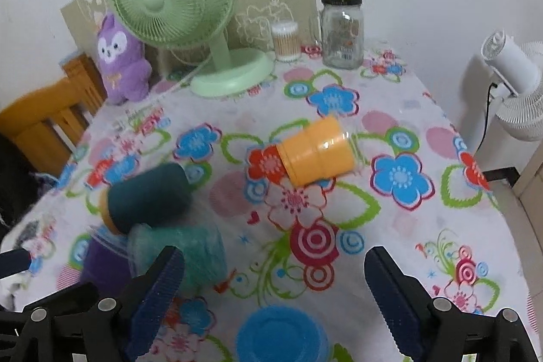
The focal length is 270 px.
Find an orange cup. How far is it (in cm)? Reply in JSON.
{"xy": [322, 151], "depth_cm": 26.6}
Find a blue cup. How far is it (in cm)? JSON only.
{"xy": [284, 347], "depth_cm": 13.7}
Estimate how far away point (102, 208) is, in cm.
26.4
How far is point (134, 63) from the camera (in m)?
0.473
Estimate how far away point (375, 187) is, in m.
0.290
